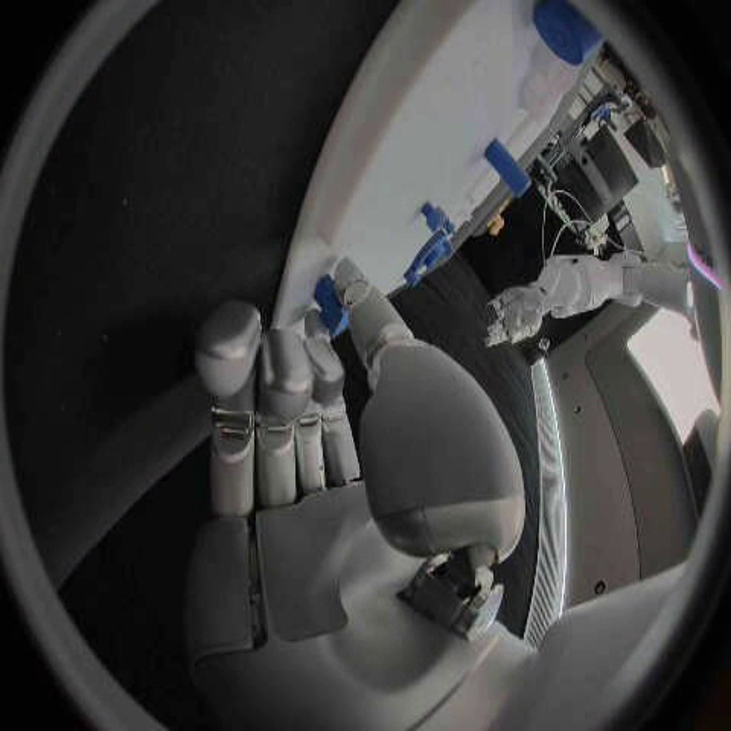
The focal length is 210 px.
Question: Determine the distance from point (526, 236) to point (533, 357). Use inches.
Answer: 55.2

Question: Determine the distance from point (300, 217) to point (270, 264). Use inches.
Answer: 1.0

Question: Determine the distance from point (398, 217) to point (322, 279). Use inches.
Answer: 2.2

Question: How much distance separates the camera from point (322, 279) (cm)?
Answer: 12.4

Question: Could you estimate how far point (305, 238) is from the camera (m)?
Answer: 0.087

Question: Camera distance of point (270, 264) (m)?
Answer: 0.091

